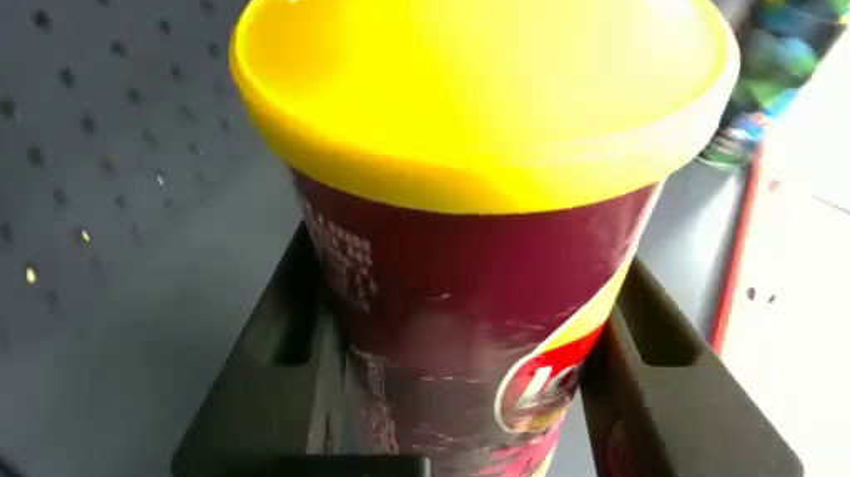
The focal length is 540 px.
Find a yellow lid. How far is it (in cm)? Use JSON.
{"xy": [484, 65], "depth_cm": 6.2}
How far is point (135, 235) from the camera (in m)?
0.298
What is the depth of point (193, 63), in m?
0.286
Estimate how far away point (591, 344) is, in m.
0.087
